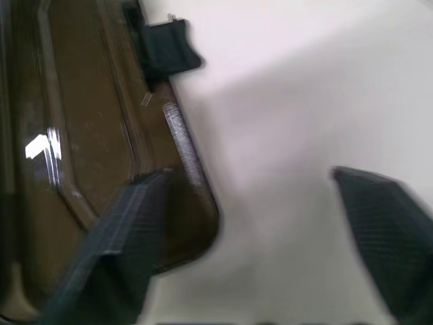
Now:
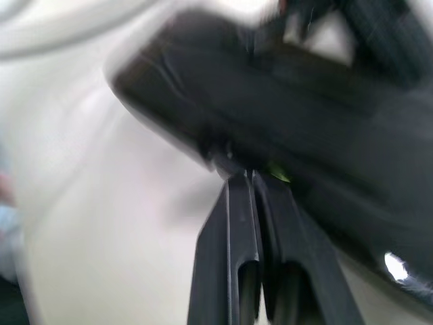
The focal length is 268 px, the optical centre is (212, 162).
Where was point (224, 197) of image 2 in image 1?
on the gripper
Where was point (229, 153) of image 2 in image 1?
moved
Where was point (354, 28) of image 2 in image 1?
out of view
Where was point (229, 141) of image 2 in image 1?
moved
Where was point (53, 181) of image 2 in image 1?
out of view
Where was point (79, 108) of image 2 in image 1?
out of view
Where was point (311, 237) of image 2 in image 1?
on the gripper
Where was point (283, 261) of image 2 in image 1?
on the gripper
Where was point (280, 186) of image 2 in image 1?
on the gripper
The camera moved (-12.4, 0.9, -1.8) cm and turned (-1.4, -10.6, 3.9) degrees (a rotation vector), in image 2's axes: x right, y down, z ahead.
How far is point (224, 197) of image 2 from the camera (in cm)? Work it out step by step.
Match in image 1: it moves with the camera, so can't triangulate
Depth by eye: about 7.4 cm
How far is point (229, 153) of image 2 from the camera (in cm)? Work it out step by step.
Match in image 1: it moved, so can't triangulate
Depth by eye: about 9.8 cm
